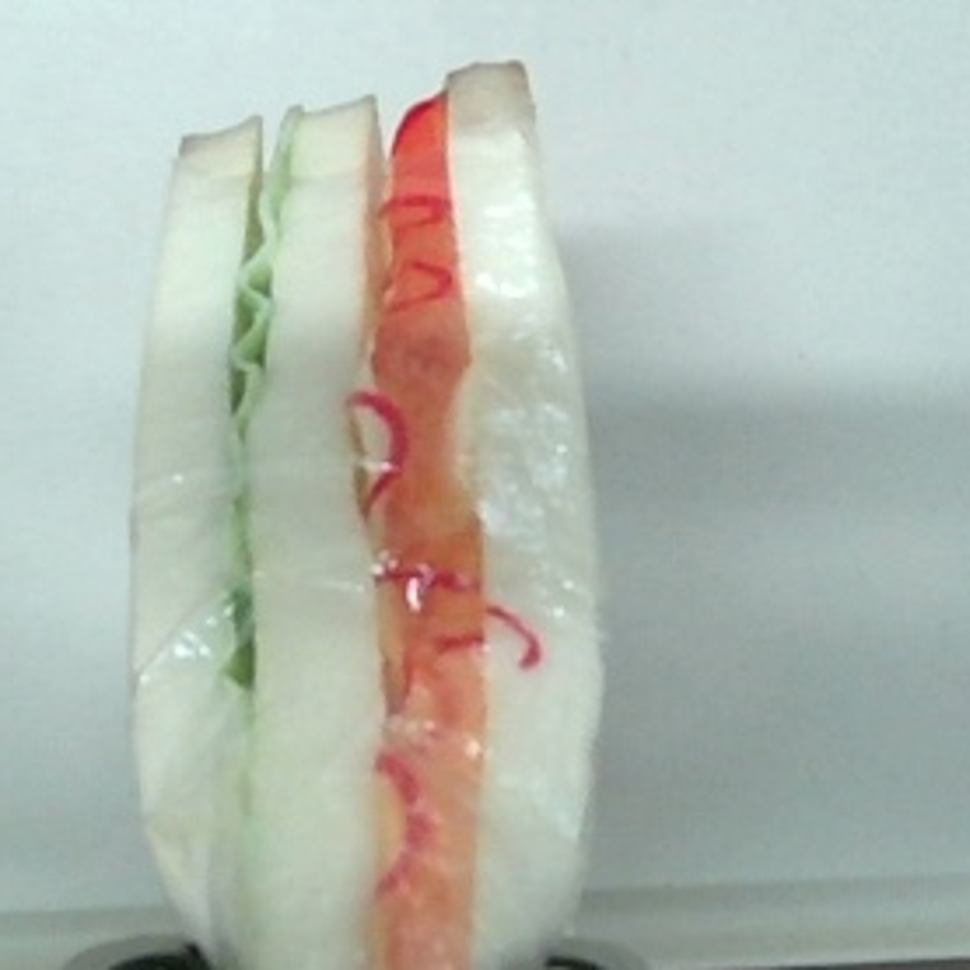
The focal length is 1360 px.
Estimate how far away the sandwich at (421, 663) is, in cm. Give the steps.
True size ≈ 4.4 cm
Opposite edges: (134, 675), (600, 657)
Apparent size = √((600 − 134)² + (675 − 657)²) = 466 px
Depth = focal length × true size / apparent size = 1360 × 4.4 / 466 = 12.8 cm
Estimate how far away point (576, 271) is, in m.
0.32
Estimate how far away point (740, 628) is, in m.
0.34
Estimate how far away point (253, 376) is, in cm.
14.0
